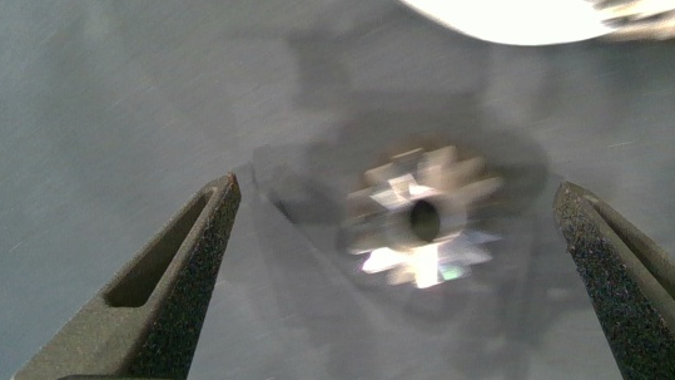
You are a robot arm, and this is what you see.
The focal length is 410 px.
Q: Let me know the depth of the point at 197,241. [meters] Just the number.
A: 0.094
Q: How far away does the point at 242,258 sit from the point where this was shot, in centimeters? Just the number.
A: 15.5
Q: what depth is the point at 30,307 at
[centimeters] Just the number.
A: 16.6
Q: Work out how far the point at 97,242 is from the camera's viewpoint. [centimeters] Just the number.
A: 15.6
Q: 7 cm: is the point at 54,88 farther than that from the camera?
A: yes
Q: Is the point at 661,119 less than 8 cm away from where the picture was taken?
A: no
